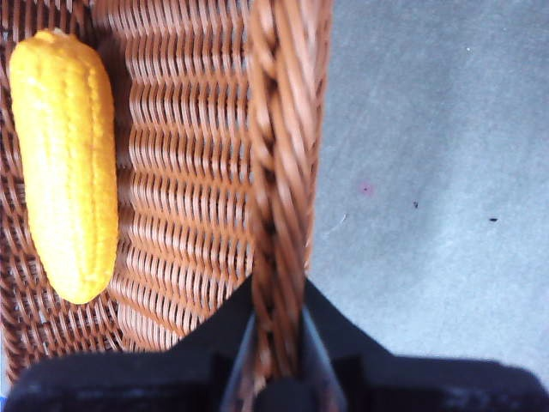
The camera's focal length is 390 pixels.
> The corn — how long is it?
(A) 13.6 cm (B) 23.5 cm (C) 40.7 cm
A
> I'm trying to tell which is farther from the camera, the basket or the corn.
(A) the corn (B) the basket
A
